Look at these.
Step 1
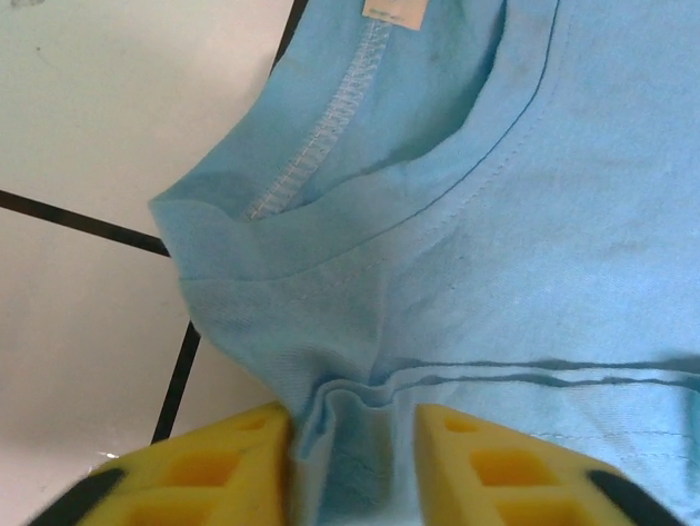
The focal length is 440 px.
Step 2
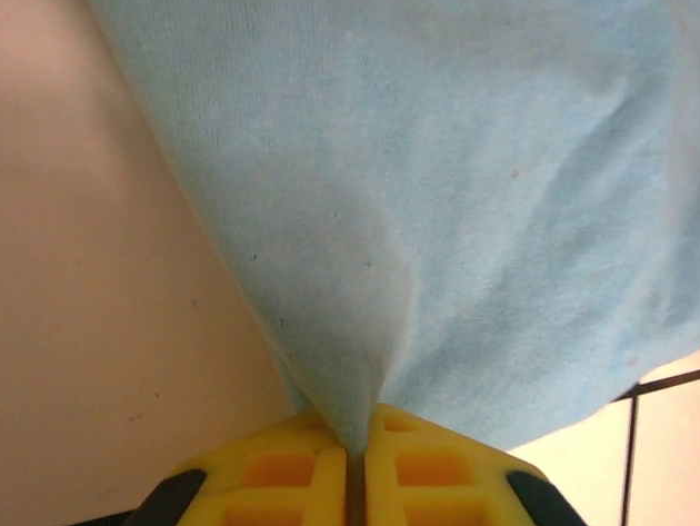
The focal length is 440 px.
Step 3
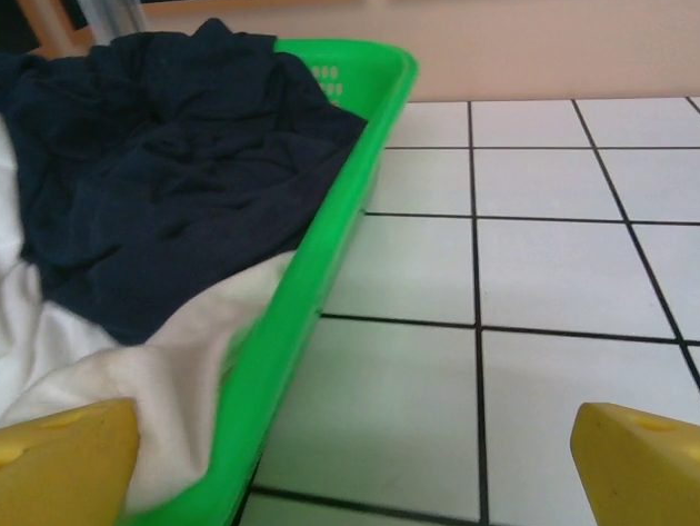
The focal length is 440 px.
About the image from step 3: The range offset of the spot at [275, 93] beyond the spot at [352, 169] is 12.4 centimetres.
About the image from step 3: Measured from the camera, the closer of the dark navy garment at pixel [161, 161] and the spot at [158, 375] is the spot at [158, 375].
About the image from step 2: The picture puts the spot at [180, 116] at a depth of 8.0 centimetres.
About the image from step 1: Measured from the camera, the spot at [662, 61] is 13.5 centimetres away.
